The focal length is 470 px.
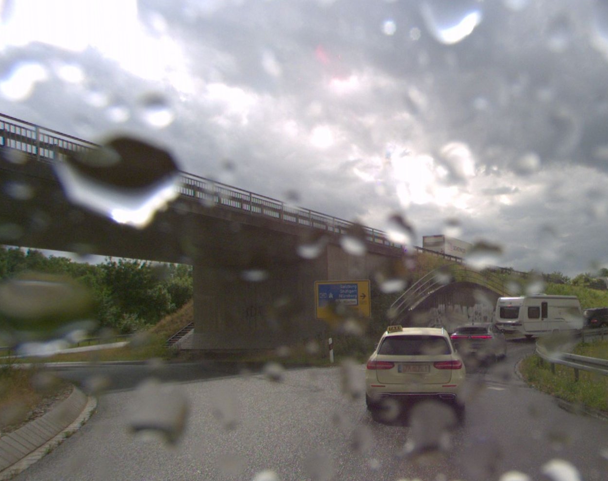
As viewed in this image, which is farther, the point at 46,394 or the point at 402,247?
the point at 402,247

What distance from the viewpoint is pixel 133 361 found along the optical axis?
2992 centimetres

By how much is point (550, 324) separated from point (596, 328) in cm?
332

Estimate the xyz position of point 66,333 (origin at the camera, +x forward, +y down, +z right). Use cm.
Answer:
(6730, 1191, -2822)

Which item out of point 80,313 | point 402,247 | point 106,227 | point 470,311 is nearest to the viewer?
point 106,227

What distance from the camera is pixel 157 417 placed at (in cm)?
856

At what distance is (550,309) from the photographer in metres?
24.8

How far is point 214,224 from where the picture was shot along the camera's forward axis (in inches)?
897

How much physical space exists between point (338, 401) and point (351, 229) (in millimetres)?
21502

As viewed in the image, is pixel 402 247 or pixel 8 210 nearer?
pixel 8 210

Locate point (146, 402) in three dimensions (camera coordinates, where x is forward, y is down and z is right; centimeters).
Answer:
(1035, 328, -306)

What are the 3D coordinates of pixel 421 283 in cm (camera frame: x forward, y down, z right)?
(2955, 262, 762)

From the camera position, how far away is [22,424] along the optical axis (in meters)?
7.17

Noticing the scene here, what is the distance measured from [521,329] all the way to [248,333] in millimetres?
17012

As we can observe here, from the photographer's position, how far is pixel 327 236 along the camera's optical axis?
91.5 ft

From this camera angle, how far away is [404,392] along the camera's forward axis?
288 inches

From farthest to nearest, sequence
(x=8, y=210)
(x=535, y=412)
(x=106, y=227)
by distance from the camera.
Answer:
(x=106, y=227)
(x=8, y=210)
(x=535, y=412)

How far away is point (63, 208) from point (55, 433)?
12658mm

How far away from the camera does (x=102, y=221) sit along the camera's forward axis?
65.9 feet

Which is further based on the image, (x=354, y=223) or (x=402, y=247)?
(x=402, y=247)

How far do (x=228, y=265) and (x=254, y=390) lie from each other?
72.1ft

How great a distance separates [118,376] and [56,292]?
51.6 m

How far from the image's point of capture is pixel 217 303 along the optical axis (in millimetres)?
33479
